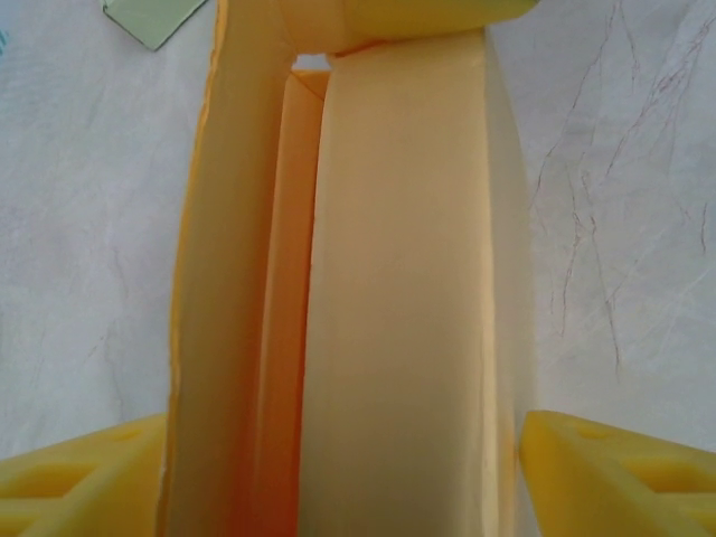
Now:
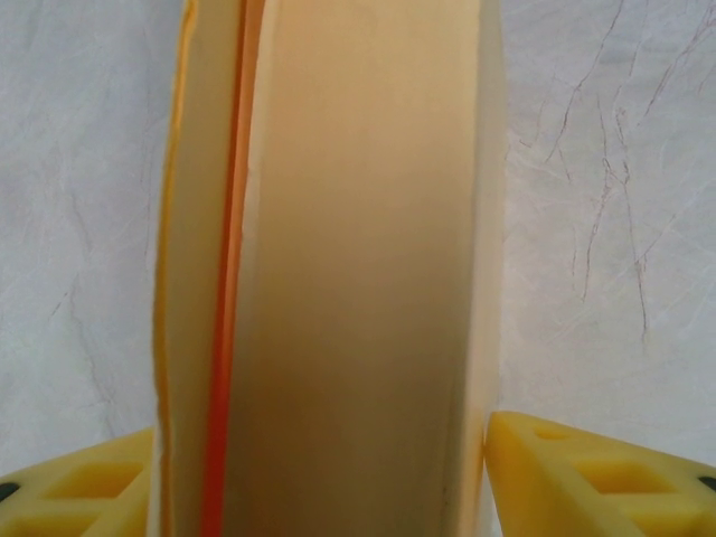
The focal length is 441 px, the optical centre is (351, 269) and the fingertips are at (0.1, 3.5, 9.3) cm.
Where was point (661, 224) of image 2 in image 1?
[626, 268]
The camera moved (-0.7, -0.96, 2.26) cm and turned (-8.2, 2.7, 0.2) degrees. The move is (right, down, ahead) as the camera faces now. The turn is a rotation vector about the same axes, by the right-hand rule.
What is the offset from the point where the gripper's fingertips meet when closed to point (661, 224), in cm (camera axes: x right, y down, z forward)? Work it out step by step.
Match in image 1: (626, 268)
Lens distortion: small
Without the rotation = (626, 268) rotated by (8.2, -2.7, -0.2) degrees = (601, 204)
Disparity in x = 601 − 661 = -60 px
Pixels from centre = 601 − 351 = 250 px
Depth = (focal length × move right − pixels from centre × move ahead) ÷ disparity = (441 × (-0.7) − 250 × 2.26) ÷ (-60) = (-308.7 − 565) ÷ (-60) = -873.7 ÷ (-60) = 14.6 cm
Right of the camera = (x − centre x) × depth ÷ focal length = (661 − 351) × 14.6 ÷ 441 = 10.3 cm
Down from the camera = (y − centre y) × depth ÷ focal length = (224 − 269) × 14.6 ÷ 441 = -1.5 cm
From the fingertips = (right, down, depth) − fingertips = (10.3, -1.5, 14.6) − (0.1, 3.5, 9.3) = (10.2, -5.0, 5.3) cm
Between the fingers? no
